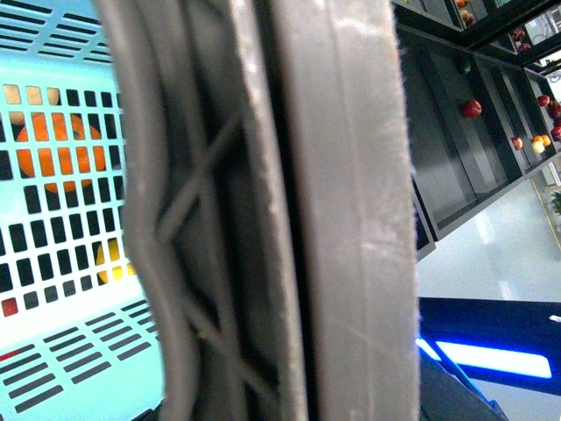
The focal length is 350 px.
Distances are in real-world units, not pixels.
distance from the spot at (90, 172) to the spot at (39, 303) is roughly 4 inches
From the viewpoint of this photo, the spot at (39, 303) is 10 inches away.
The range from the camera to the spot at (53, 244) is 10 inches.
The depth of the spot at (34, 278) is 10 inches.
